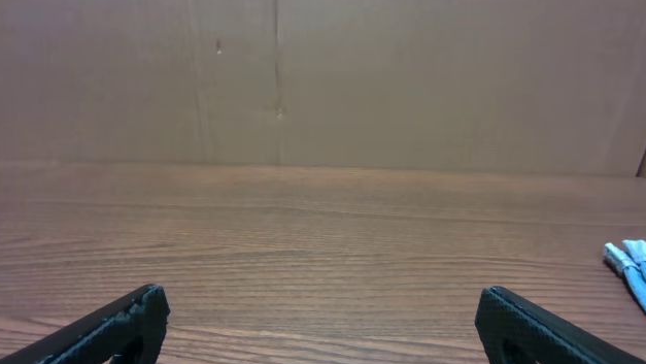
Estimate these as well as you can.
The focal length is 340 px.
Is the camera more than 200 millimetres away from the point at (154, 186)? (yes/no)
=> yes
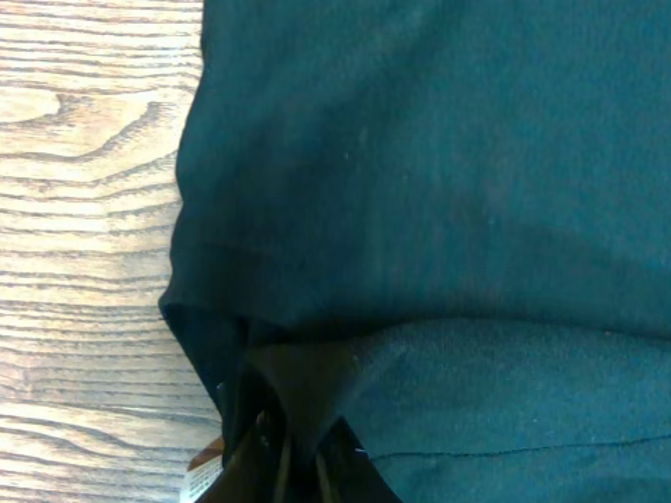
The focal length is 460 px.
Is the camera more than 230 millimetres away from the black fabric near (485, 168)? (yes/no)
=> no
